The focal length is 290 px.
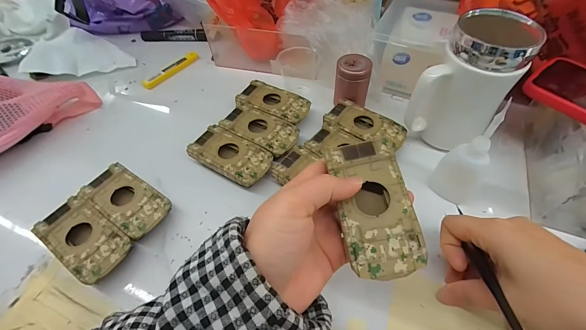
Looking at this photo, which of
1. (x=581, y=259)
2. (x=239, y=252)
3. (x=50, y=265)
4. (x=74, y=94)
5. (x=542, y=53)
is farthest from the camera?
(x=74, y=94)

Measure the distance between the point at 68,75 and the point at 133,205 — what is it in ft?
1.00

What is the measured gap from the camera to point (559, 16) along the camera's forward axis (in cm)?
30.2

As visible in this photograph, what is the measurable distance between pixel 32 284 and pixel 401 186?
0.35 meters

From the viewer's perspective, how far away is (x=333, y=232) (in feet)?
0.72

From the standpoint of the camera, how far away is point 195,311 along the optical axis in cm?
15.3

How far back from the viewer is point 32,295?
0.27 metres

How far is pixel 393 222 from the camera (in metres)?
0.19

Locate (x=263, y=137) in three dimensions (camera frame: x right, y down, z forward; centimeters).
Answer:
(-3.6, -3.4, 34.9)

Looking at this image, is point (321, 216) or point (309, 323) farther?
point (321, 216)

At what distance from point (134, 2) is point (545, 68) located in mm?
602

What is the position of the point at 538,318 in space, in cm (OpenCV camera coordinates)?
(15.5, 9.7, 18.3)

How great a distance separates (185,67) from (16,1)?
1.448ft

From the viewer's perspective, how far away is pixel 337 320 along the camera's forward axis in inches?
9.80

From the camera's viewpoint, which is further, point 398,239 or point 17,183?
point 17,183

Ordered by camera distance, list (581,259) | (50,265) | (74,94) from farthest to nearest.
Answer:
(74,94), (50,265), (581,259)

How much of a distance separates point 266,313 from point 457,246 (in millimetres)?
179

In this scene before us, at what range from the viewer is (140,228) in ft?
0.94

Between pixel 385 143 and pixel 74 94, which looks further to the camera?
pixel 74 94

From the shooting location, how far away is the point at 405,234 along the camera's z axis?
0.19 meters

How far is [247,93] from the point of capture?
0.40m

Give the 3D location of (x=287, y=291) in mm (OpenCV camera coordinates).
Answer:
(-3, 77, 177)

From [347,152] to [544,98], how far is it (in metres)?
0.24
